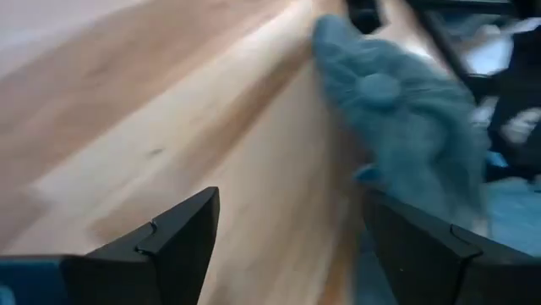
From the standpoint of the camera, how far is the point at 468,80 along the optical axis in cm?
55.0

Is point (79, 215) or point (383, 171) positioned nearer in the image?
point (79, 215)

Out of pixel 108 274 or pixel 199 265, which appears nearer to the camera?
pixel 108 274

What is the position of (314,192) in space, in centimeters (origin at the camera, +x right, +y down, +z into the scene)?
(3.0, 2.7, 19.6)

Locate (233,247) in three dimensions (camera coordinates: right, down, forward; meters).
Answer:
(-0.020, 0.047, 0.139)

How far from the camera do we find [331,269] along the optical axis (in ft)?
0.588

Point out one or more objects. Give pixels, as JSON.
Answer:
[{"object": "hat", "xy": [397, 110]}]

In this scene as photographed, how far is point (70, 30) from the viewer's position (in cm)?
12.4

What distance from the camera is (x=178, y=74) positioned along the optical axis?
0.156 meters

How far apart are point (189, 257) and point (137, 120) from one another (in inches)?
3.22

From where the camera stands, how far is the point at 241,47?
201mm

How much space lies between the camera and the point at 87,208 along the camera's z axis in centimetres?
10.4

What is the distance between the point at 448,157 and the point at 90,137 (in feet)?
0.661

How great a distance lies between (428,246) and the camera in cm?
7.0

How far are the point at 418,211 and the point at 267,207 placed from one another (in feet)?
0.306

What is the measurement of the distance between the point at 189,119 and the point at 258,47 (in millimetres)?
99

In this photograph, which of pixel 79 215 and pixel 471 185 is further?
pixel 471 185

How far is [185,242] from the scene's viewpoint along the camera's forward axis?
72mm
